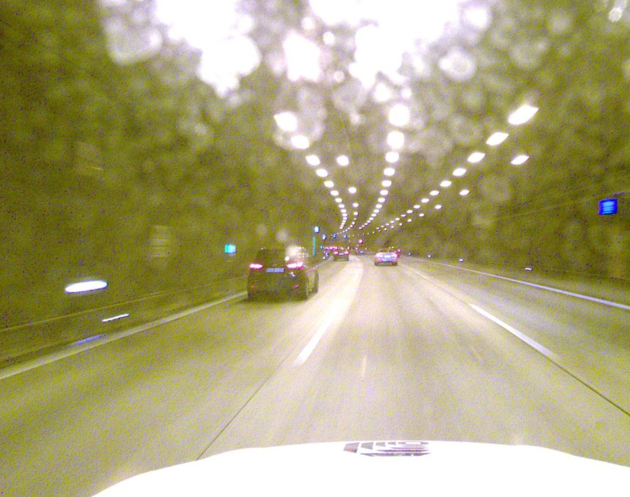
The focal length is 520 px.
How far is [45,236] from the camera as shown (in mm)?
10568

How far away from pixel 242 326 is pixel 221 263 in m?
11.2

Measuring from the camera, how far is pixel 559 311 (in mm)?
11264

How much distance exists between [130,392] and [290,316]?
6087mm

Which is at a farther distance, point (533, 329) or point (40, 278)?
point (40, 278)

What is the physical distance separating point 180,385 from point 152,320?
20.8 ft

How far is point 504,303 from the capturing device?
43.1 feet

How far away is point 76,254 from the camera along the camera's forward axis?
11698mm

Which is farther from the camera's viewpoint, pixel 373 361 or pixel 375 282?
pixel 375 282

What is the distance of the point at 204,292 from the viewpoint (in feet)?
58.4

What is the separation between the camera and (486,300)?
14.1 metres

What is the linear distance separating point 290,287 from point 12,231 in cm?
646

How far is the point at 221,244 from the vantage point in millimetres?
21477

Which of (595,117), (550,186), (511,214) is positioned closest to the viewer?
(595,117)

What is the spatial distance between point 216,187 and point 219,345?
42.2 feet

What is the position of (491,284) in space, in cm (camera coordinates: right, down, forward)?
(707, 138, 2000)

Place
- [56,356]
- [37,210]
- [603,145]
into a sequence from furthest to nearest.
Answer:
[603,145], [37,210], [56,356]

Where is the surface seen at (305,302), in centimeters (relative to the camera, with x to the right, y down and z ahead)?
(-16, 145, 1433)

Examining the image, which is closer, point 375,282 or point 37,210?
point 37,210

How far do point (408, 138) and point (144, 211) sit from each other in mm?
8309

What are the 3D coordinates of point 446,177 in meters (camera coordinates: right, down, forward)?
(6.78, -3.54, 25.82)

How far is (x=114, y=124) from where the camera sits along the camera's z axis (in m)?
13.0

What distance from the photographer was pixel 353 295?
16.5 m
